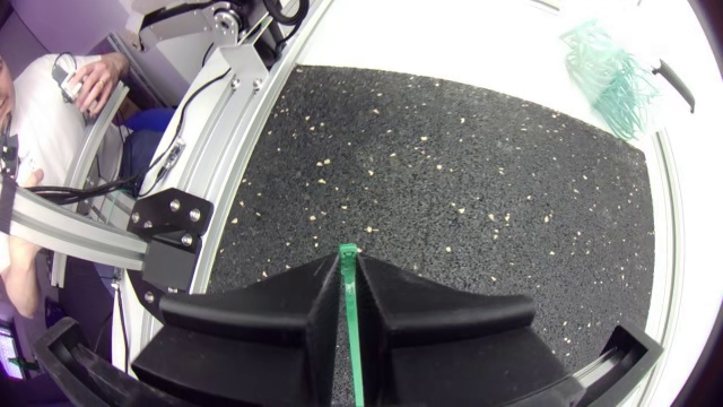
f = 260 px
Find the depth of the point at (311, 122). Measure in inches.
Its depth is about 11.6 inches.
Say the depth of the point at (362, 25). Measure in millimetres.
The depth is 368 millimetres.
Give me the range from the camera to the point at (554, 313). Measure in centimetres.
Somewhere near 17.6 centimetres.
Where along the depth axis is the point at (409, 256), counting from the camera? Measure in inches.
Approximately 8.9 inches.
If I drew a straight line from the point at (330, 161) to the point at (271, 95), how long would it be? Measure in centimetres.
About 12.7 centimetres.
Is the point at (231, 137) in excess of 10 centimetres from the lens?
Yes.
